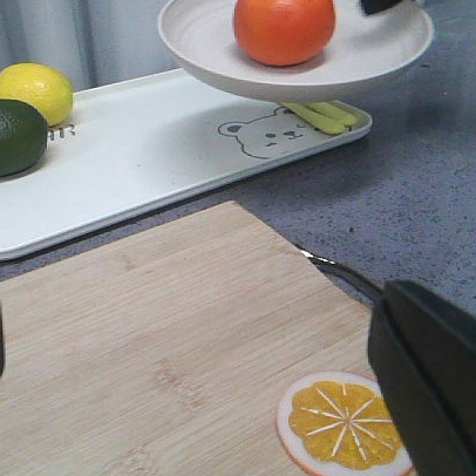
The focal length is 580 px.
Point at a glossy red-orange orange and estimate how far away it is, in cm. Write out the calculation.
Position in the image: (284, 12)
Edge pixels: (233, 19), (334, 19)
Apparent span = 334 - 233 = 101 px
Actual span: about 6.9 cm
Depth = focal length * actual span / apparent span = 580 * 6.9 / 101 = 39.6 cm
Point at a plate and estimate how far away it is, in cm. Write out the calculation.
Position in the image: (373, 48)
Edge pixels: (161, 35), (433, 35)
Apparent span = 433 - 161 = 272 px
Actual span: about 19.3 cm
Depth = focal length * actual span / apparent span = 580 * 19.3 / 272 = 41.2 cm
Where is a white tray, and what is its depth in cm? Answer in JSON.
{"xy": [149, 142], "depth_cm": 54.3}
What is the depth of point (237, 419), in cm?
25.7
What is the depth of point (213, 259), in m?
0.360
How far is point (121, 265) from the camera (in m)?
0.359
